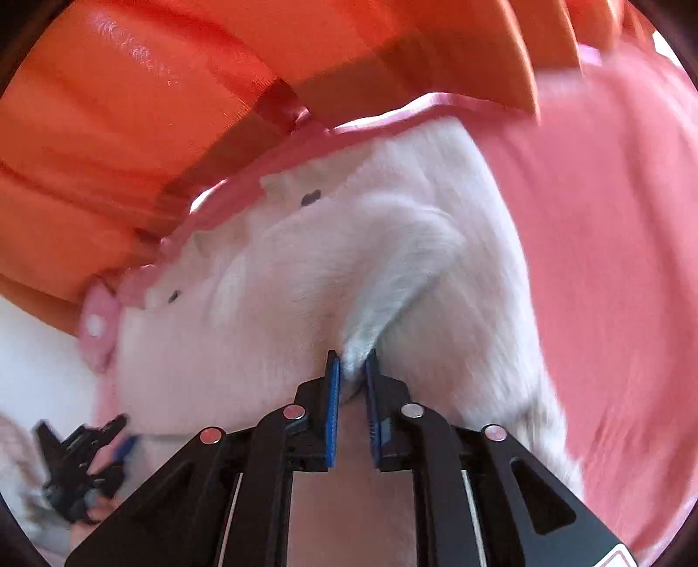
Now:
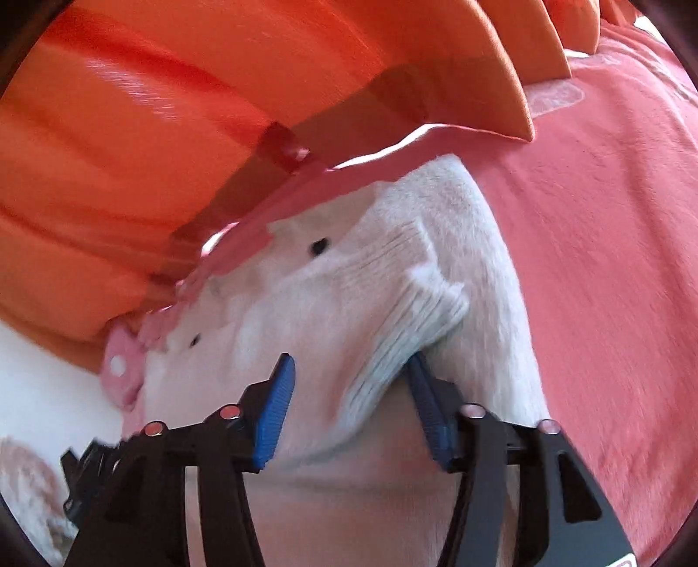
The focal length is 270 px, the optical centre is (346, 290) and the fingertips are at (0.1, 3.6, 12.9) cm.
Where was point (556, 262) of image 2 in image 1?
[552, 231]
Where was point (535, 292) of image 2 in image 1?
[534, 255]
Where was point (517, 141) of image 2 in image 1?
[521, 115]
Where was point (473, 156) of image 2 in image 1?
[476, 125]
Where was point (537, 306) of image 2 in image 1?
[536, 270]
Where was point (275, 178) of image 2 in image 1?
[272, 136]
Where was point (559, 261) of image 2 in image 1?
[555, 230]
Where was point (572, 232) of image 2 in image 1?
[572, 207]
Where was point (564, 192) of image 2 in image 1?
[566, 169]
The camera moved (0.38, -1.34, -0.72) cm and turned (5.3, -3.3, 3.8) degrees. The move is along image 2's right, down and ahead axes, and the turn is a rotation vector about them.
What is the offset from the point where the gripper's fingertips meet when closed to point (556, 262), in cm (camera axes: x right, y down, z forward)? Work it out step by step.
Match in image 1: (552, 231)
Lens distortion: too large to triangulate
Depth ≈ 13.6 cm
Right of the camera ≈ 13.7 cm
Down from the camera ≈ -1.8 cm
From the fingertips = (right, down, depth) − fingertips = (13.7, -1.8, 13.6) − (0.1, 3.6, 12.9) = (13.6, -5.4, 0.7) cm
If I closed now, would that point be between the fingertips? no
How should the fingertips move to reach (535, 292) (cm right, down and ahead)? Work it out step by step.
Match in image 1: (534, 255)
Lens distortion: large, but it has little effect on this depth
Without the rotation = (534, 255) rotated by (-5.3, 3.3, -3.8) degrees = (554, 266)
Disparity in y = 266 − 292 = -26 px
Pixels from centre = 266 − 290 = -24 px
Depth = (focal length × move down − pixels from centre × move ahead) ÷ disparity = (270 × (-1.34) − (-24) × (-0.72)) ÷ (-26) = (-361.8 − 17.28) ÷ (-26) = -379.08 ÷ (-26) = 14.6 cm
Right of the camera ≈ 12.4 cm
Down from the camera ≈ 0.1 cm
From the fingertips = (right, down, depth) − fingertips = (12.4, 0.1, 14.6) − (0.1, 3.6, 12.9) = (12.3, -3.5, 1.7) cm
If I closed now, would that point be between the fingertips? no
